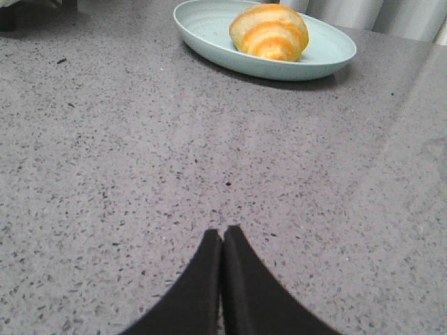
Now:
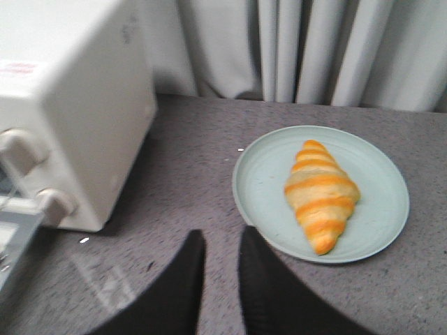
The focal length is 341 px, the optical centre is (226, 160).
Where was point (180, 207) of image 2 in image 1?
[107, 35]
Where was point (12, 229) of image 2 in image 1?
out of view
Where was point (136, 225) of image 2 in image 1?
[48, 37]
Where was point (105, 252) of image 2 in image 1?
[2, 46]
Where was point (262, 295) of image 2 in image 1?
on the gripper
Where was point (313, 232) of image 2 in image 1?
[262, 48]
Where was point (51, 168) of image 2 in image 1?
out of view
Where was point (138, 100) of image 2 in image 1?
out of view
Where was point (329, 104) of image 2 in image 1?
hidden
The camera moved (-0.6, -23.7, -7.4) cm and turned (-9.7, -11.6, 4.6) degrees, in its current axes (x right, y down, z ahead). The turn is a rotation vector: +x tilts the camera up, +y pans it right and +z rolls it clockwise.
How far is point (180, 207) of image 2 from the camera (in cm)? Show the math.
Same point in image 1: (107, 35)
Lens distortion: small
Corrected for the turn = (107, 35) rotated by (9.7, 11.6, -4.6) degrees = (162, -19)
Shift in y = -19 − 207 = -226 px
Pixels from centre = -19 − 160 = -179 px
Depth = (focal length × move down − pixels from centre × move ahead) ÷ shift = (341 × (-23.7) − (-179) × (-7.4)) ÷ (-226) = (-8081.7 − 1324.6) ÷ (-226) = -9406.3 ÷ (-226) = 41.6 cm
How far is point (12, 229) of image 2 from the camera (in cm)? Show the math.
Same point in image 1: out of view, so can't triangulate
Depth ≈ 36.0 cm
